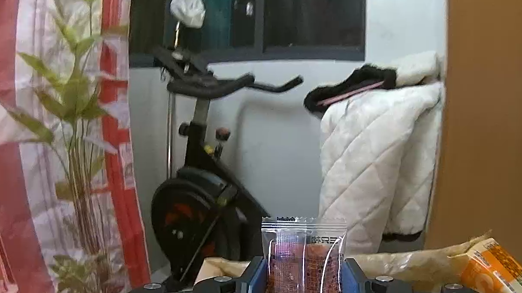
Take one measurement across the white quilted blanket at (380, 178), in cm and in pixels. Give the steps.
Physical span ≈ 37.5 cm
Edge pixels: (379, 245), (383, 90)
Span in the image = √((383 − 379)² + (245 − 90)²) = 155 px
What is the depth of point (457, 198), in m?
0.545
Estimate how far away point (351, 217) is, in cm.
73.5
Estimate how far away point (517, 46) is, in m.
0.434
